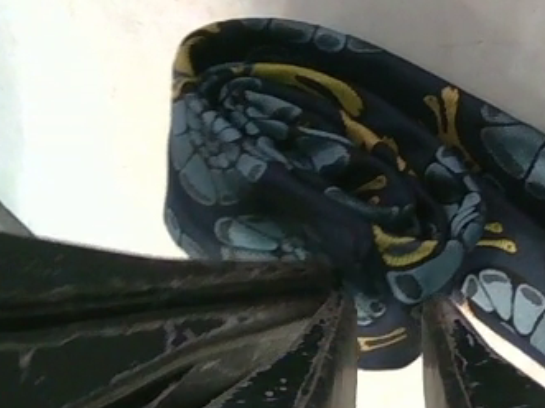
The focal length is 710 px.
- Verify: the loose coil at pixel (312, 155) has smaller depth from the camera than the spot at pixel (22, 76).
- Yes
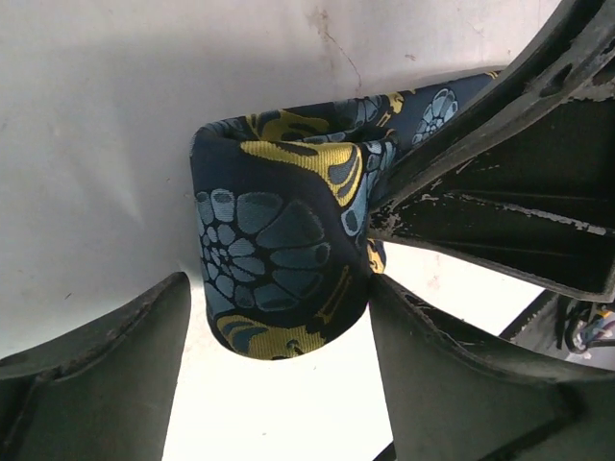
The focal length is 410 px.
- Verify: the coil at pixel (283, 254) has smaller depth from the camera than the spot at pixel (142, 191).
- Yes
